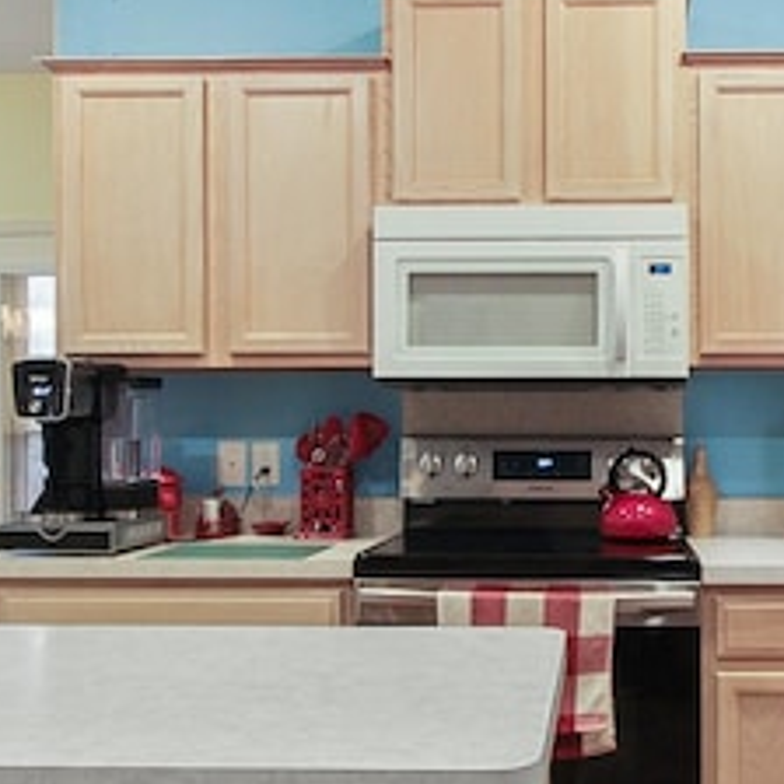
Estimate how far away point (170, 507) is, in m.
3.092
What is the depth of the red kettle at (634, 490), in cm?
282.8
